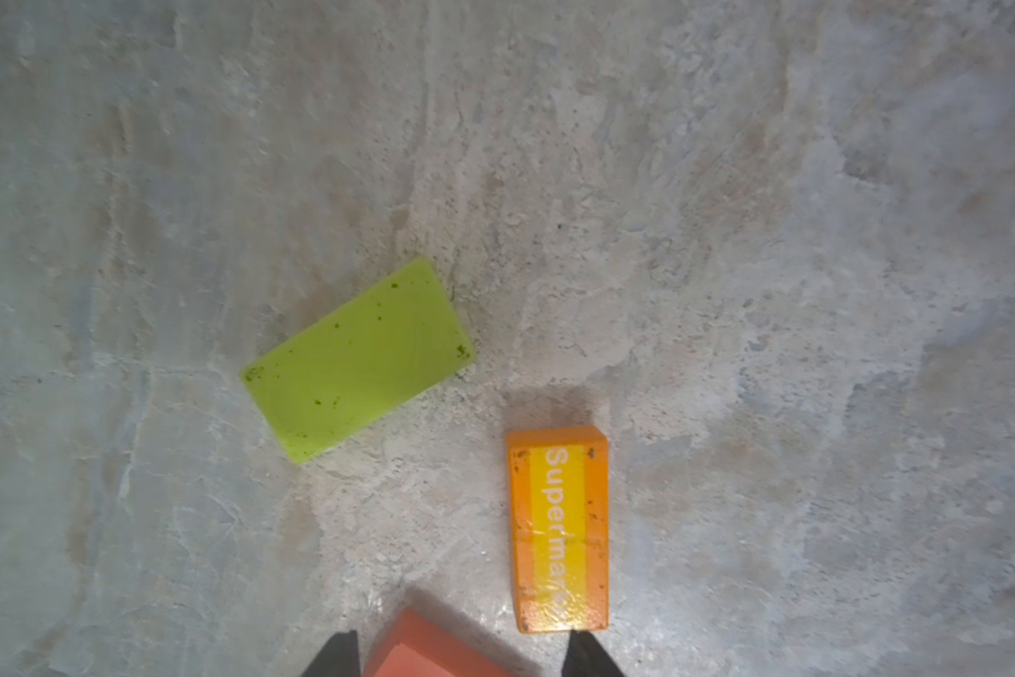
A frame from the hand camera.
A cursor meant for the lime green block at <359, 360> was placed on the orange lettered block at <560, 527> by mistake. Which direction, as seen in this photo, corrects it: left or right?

left

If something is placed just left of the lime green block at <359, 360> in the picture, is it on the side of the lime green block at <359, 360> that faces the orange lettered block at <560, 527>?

no

